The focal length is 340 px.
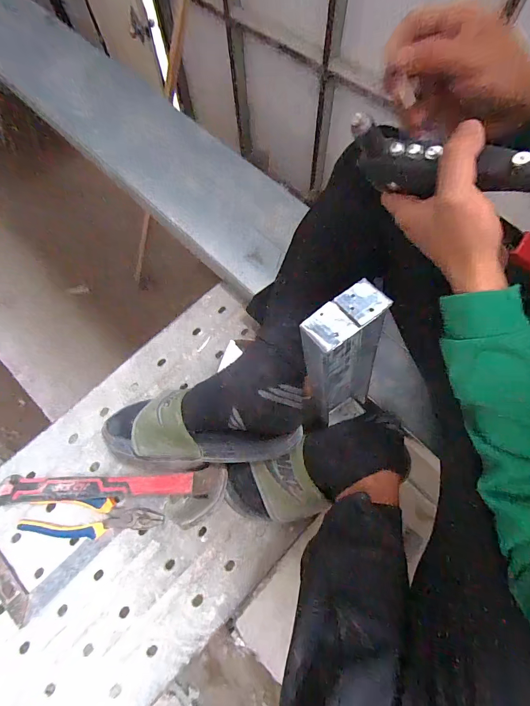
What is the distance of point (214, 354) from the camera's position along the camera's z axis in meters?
0.592

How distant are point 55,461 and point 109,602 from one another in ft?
0.717

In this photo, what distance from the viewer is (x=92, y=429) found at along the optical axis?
21.76 inches

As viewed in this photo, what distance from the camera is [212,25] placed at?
1.771 meters

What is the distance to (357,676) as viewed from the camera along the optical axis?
0.957 ft

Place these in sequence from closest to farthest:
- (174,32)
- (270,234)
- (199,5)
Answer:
(270,234)
(199,5)
(174,32)

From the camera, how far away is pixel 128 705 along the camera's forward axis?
1.425ft

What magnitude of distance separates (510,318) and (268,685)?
2759mm

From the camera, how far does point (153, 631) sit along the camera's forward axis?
0.462 m

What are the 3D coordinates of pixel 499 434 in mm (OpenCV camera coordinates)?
(179, 62, 263)

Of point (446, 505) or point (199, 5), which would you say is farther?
point (199, 5)

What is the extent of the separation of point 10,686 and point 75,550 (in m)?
0.165

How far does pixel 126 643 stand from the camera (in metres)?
0.452

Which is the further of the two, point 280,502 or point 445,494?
point 280,502

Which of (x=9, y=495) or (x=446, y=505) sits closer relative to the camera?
(x=446, y=505)

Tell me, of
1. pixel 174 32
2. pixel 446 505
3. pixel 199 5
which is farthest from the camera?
pixel 174 32

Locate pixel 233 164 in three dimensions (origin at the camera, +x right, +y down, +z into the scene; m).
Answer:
(-0.061, -0.364, 0.663)

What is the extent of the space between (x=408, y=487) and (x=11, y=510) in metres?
0.561

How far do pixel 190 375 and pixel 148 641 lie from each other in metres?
0.367

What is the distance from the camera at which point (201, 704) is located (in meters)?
1.911

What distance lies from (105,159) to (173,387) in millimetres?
486

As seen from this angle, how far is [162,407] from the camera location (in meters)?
0.461

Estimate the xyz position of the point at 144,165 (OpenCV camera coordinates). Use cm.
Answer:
(-24.3, -37.7, 69.2)
